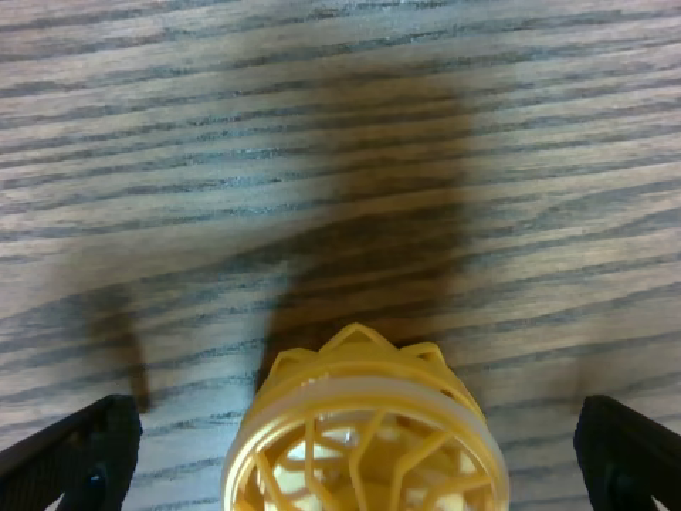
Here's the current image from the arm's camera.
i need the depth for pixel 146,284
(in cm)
9.4 centimeters.
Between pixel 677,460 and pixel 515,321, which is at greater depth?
Pixel 515,321.
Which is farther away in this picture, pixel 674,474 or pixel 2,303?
Pixel 2,303.
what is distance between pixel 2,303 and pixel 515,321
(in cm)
10.6 centimeters.
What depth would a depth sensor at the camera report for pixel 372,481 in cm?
7.5 centimeters.
